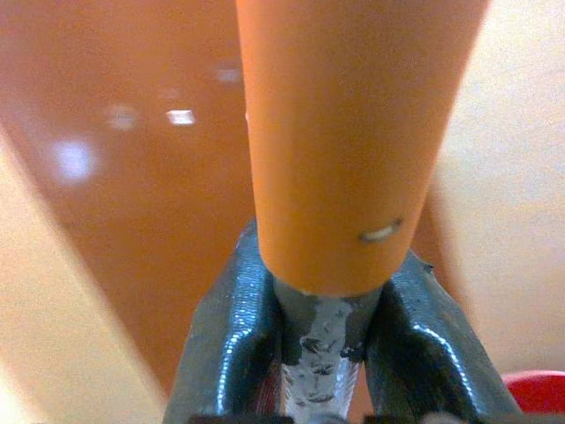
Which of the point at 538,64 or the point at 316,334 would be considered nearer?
the point at 316,334

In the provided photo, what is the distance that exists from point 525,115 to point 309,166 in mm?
662

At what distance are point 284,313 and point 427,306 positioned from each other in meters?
0.03

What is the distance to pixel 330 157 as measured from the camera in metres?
0.06

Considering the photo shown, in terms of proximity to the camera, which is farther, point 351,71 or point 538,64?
point 538,64

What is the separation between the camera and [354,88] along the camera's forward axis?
0.05 meters

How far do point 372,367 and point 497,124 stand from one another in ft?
2.10

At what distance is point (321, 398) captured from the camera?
8.2 centimetres

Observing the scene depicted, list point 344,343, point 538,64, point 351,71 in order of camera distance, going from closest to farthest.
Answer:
point 351,71
point 344,343
point 538,64

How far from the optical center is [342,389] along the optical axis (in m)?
0.08

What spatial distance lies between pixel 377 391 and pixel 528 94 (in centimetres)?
65.3

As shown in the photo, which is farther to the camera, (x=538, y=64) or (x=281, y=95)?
(x=538, y=64)

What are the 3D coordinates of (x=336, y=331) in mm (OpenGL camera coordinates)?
(9, -22, -67)

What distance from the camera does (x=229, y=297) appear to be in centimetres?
6.3

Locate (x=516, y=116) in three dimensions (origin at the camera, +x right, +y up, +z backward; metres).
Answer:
(0.372, 0.157, -0.579)

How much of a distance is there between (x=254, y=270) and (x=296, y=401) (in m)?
0.04

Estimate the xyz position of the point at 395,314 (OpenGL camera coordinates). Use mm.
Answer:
(19, -18, -63)

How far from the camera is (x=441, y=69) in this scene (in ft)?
0.16

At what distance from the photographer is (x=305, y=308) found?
0.07m

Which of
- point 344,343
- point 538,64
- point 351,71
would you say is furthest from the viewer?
point 538,64

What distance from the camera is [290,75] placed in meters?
0.05

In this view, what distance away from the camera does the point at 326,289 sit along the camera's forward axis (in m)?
0.06
